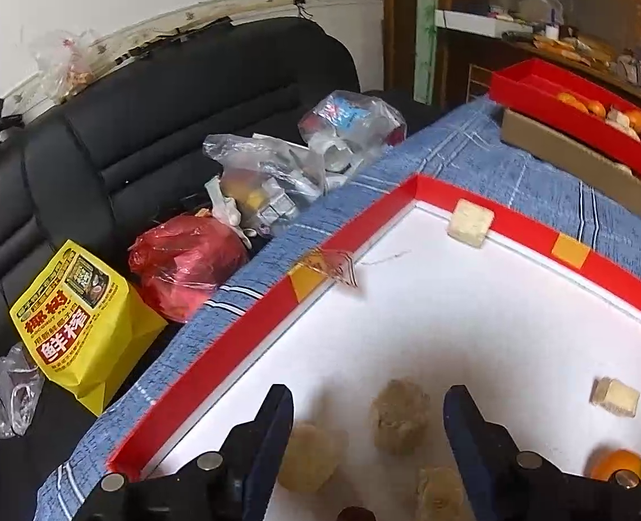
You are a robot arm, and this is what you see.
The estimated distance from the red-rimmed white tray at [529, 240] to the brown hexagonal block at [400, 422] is 163 mm.
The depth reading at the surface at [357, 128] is 803 mm.
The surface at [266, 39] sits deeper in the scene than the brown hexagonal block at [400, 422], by 771 mm.
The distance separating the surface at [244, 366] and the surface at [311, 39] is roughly 1107 mm.
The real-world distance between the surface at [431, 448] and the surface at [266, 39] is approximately 1101 mm.
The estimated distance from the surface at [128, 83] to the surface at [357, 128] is 635 mm.
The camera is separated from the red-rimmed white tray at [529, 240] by 207 mm.
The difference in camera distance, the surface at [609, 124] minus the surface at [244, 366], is 97 mm.
